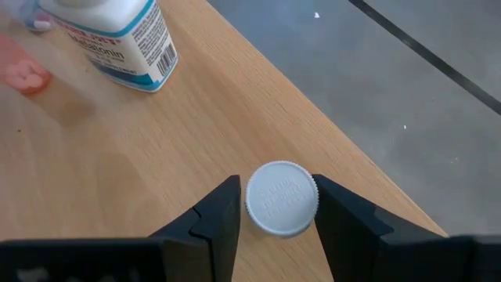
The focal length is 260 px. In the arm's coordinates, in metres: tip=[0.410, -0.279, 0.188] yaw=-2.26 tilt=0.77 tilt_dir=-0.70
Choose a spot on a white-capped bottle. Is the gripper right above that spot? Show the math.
White-capped bottle: at (282, 198)
Spot straight below the gripper: (280, 185)
Offset right in the image: about -0.002 m
Offset up in the image: about -0.010 m
Image right, in the arm's axes = (cos(yaw), sin(yaw)) = (cos(-2.26), sin(-2.26)) = (-0.636, -0.772)
Image up, in the arm's axes = (-sin(yaw), cos(yaw)) = (0.772, -0.636)
Move = offset right * image right + offset up * image up = -0.002 * (-0.636, -0.772) + (-0.010) * (0.772, -0.636) = (-0.006, 0.008) m
Target = tip + move = (0.410, -0.279) + (-0.006, 0.008) = (0.404, -0.271) m
Length of the move = sqrt((-0.006)^2 + 0.008^2) = 0.010 m
Lined up (within 0.02 m)? 0.010 < 0.02, so yes
